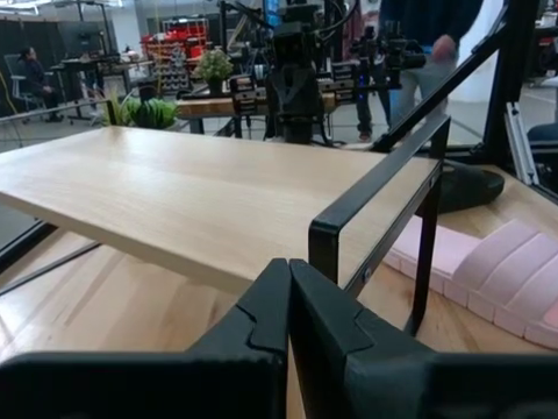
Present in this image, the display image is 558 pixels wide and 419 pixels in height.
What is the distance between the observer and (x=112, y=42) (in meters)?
3.90

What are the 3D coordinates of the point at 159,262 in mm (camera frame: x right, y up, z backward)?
(-58, -26, -179)

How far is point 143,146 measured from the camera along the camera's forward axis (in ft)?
1.21

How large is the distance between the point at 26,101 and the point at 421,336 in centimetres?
445.8

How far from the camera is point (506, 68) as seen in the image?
2.201ft

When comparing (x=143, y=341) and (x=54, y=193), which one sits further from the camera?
(x=143, y=341)

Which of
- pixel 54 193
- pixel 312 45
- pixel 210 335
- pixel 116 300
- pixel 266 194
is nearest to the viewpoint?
pixel 210 335

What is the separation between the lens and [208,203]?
0.744ft

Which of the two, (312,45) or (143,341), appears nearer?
(143,341)

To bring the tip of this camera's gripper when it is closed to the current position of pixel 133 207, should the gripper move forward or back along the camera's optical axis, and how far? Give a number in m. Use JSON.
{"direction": "forward", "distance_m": 0.115}

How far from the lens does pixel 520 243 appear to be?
354mm

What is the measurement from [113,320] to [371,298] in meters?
0.25

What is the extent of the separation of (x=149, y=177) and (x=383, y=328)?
0.805ft

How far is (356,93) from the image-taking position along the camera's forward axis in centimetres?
54.0

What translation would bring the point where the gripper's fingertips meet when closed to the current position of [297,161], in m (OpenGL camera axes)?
(0.009, 0.058, -0.186)

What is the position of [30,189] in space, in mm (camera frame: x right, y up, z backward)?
(-182, 15, -264)

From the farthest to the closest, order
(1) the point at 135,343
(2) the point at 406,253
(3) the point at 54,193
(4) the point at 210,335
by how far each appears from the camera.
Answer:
1. (2) the point at 406,253
2. (1) the point at 135,343
3. (3) the point at 54,193
4. (4) the point at 210,335

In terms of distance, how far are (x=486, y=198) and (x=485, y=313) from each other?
0.27 metres

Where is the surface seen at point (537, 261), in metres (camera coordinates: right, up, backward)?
(0.223, -0.045, -0.335)

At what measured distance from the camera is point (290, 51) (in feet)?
1.77

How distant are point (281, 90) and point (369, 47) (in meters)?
0.14

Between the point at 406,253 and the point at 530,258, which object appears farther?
the point at 406,253

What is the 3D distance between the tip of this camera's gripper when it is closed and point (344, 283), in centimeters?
4.2

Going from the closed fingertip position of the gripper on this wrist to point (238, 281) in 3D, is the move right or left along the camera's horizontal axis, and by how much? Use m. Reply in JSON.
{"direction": "left", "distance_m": 0.021}

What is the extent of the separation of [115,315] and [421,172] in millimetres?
307

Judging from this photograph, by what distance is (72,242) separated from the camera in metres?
0.51

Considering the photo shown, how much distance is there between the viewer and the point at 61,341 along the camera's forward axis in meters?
0.33
